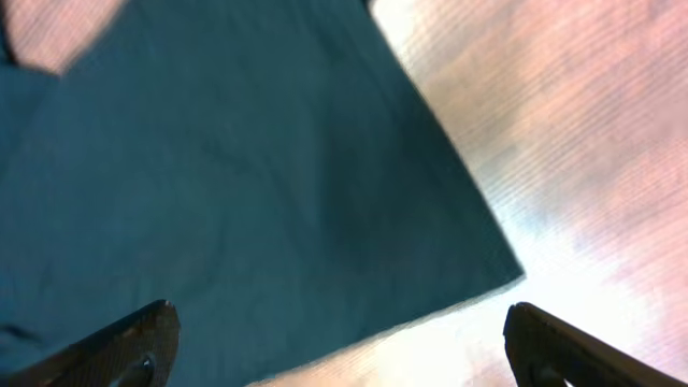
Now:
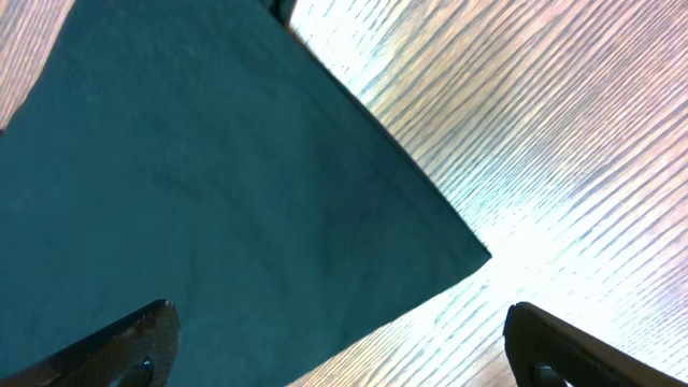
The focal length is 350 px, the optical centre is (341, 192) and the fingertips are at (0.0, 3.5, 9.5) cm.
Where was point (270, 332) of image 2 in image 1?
[288, 314]
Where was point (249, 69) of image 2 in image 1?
[322, 46]
